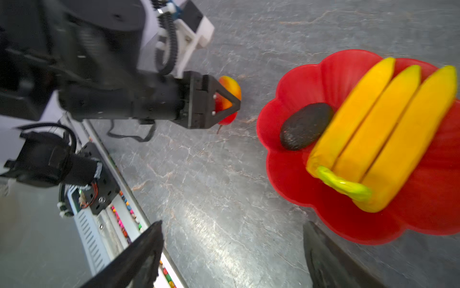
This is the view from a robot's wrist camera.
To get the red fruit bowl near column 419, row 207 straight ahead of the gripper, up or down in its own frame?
down
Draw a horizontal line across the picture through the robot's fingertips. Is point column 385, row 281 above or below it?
below
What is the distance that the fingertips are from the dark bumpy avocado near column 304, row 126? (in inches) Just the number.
7.4
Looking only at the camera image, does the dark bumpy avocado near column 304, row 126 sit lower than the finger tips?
no
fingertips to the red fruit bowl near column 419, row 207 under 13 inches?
yes
